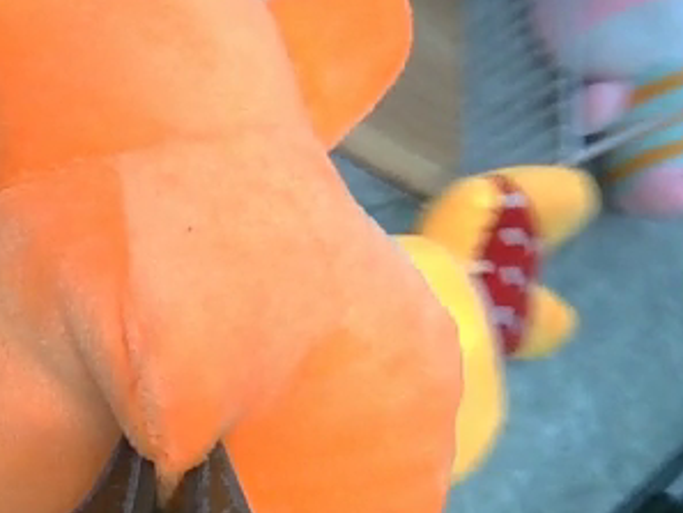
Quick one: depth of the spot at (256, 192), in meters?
About 0.152 meters
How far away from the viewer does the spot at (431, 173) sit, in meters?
About 0.472 meters
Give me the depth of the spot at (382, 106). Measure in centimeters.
About 46.4 centimeters
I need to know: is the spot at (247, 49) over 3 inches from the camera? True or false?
True
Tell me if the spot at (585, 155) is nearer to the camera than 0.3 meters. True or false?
False
